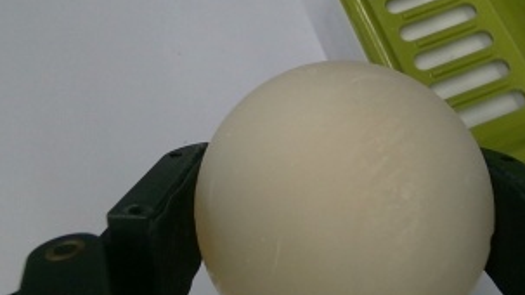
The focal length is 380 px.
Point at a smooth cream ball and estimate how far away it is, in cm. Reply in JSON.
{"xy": [345, 207], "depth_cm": 6.7}
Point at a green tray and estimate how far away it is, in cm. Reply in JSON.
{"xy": [465, 11], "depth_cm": 19.7}
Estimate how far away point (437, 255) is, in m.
0.07
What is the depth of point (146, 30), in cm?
21.8
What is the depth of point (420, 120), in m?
0.07
